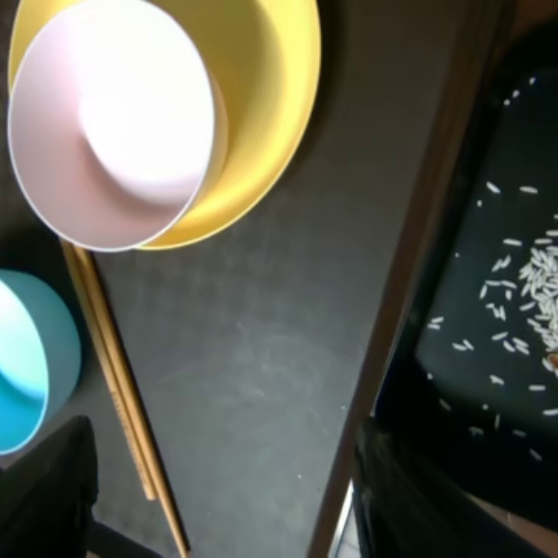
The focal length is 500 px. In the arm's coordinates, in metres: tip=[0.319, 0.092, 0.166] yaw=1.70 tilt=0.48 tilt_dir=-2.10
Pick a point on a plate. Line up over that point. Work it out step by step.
Plate: at (256, 36)
Going straight down, the gripper lands at: (352, 302)
Offset right in the picture ≈ -0.051 m
Offset up in the picture ≈ 0.131 m
Picture right, in the arm's axes = (cos(yaw), sin(yaw)) = (cos(1.70), sin(1.70)) = (-0.129, 0.992)
Picture up, in the arm's axes = (-sin(yaw), cos(yaw)) = (-0.992, -0.129)
Move = offset right · picture right + offset up · picture up = -0.051 · (-0.129, 0.992) + 0.131 · (-0.992, -0.129) = (-0.123, -0.067) m
Target = tip + move = (0.319, 0.092) + (-0.123, -0.067) = (0.196, 0.025) m
Distance to move = √((-0.123)² + (-0.067)²) = 0.140 m
Lined up to begin with (within 0.02 m)? 0.140 ≥ 0.02, so no
